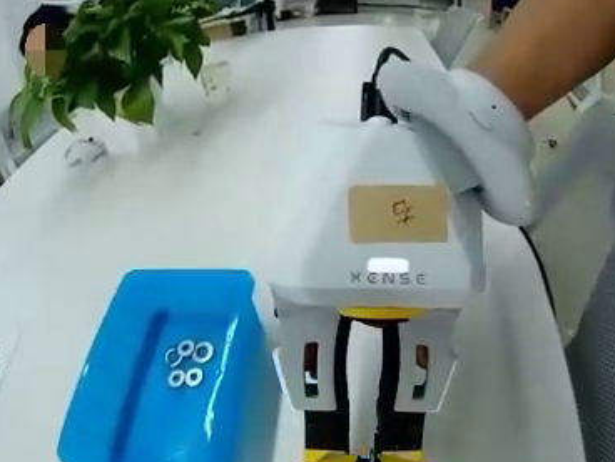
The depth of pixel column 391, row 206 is 0.09 m.
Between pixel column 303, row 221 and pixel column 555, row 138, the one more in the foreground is pixel column 303, row 221.
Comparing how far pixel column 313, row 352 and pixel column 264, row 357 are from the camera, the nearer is pixel column 313, row 352.
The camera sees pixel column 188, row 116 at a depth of 0.69 m.
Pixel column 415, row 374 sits 0.15 m from the camera.
